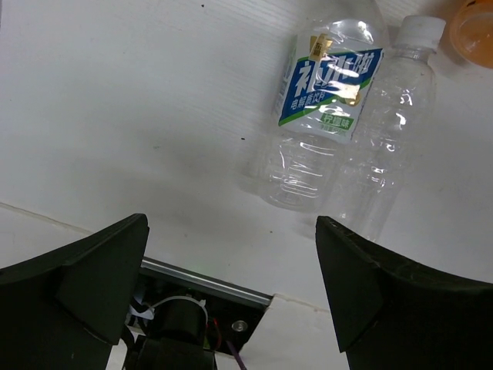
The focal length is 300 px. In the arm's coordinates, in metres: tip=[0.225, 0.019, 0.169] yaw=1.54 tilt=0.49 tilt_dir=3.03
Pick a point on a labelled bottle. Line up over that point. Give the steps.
Labelled bottle: pixel (336, 55)
Spot straight below the gripper: (230, 141)
Gap right in the picture ≈ 0.076 m
Gap up in the picture ≈ 0.077 m
Picture right, in the arm's axes = (cos(yaw), sin(yaw)) = (cos(1.54), sin(1.54)) = (0.031, 1.000)
Picture up, in the arm's axes = (-sin(yaw), cos(yaw)) = (-1.000, 0.031)
Move = gap right × picture right + gap up × picture up = 0.076 × (0.031, 1.000) + 0.077 × (-1.000, 0.031) = (-0.075, 0.078) m
New position = tip + move = (0.225, 0.019) + (-0.075, 0.078) = (0.150, 0.097) m
Length of the move = √((-0.075)² + 0.078²) = 0.108 m
Lined up to begin with (within 0.02 m)? 0.108 ≥ 0.02, so no
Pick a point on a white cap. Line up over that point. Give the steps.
White cap: pixel (421, 31)
Spot straight below the gripper: (230, 141)
Gap right in the picture ≈ 0.143 m
Gap up in the picture ≈ 0.094 m
Picture right, in the arm's axes = (cos(yaw), sin(yaw)) = (cos(1.54), sin(1.54)) = (0.031, 1.000)
Picture up, in the arm's axes = (-sin(yaw), cos(yaw)) = (-1.000, 0.031)
Move = gap right × picture right + gap up × picture up = 0.143 × (0.031, 1.000) + 0.094 × (-1.000, 0.031) = (-0.090, 0.146) m
New position = tip + move = (0.225, 0.019) + (-0.090, 0.146) = (0.135, 0.165) m
Length of the move = √((-0.090)² + 0.146²) = 0.172 m
Lined up to begin with (within 0.02 m)? 0.172 ≥ 0.02, so no
